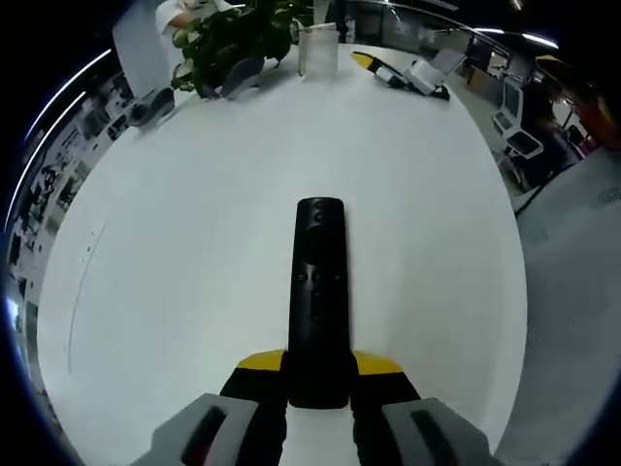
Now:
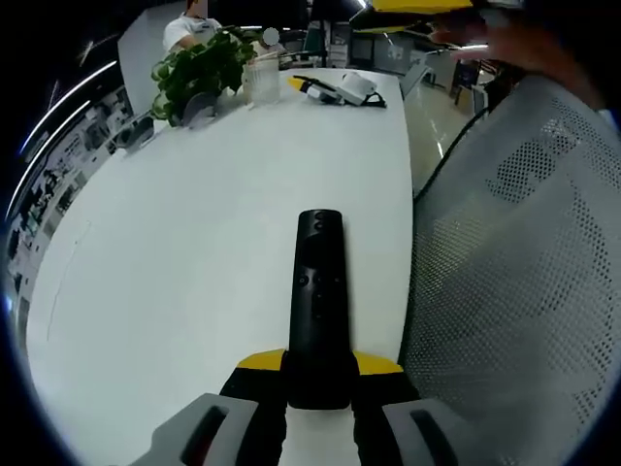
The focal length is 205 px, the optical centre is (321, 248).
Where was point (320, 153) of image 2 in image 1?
[433, 154]
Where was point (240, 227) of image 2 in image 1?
[401, 244]
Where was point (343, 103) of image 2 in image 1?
[409, 89]
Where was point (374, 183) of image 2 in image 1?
[488, 197]
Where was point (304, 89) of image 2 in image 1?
[372, 69]
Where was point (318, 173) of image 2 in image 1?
[445, 180]
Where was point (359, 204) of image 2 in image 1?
[488, 221]
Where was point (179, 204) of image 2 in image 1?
[280, 202]
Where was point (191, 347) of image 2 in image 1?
hidden
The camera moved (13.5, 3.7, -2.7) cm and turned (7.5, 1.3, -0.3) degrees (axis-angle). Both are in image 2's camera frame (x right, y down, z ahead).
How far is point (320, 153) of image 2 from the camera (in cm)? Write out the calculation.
Match in image 1: (433, 154)
Lens distortion: too large to triangulate
Depth ≈ 24.8 cm
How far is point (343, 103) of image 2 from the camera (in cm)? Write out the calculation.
Match in image 1: (409, 89)
Lens distortion: too large to triangulate
Depth ≈ 38.2 cm
